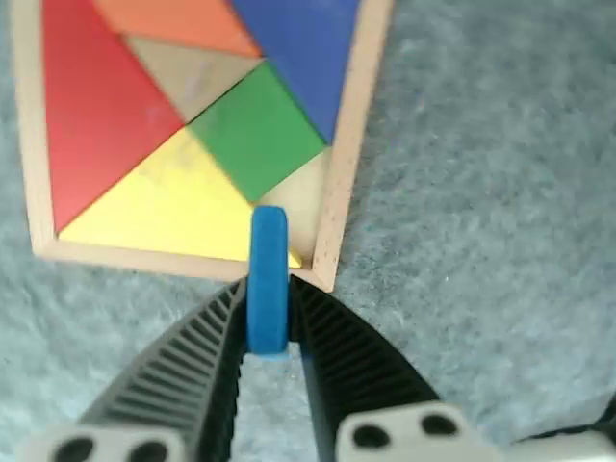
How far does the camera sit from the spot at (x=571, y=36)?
roughly 5.8 inches
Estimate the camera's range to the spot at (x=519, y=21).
roughly 5.8 inches
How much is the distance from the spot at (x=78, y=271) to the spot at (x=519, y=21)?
roughly 7.7 inches
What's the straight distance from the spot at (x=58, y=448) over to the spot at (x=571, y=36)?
roughly 7.1 inches
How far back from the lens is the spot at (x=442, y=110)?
roughly 6.2 inches
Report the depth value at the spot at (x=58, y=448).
roughly 2.7 inches
